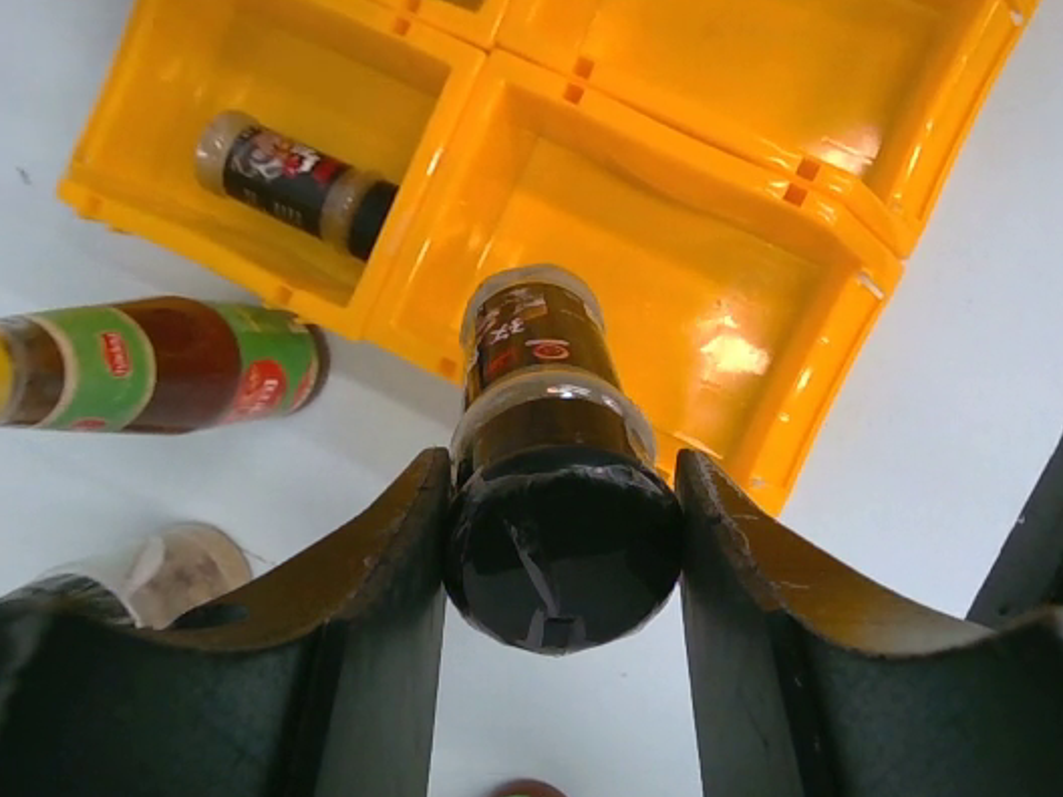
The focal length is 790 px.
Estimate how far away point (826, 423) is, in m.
0.36
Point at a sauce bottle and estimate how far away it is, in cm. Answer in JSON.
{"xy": [166, 363], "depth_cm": 26.3}
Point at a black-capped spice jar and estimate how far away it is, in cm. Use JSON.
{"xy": [256, 166], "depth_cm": 33.8}
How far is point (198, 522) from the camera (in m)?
0.39
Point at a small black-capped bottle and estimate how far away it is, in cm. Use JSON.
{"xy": [564, 542], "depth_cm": 12.5}
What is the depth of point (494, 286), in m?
0.21
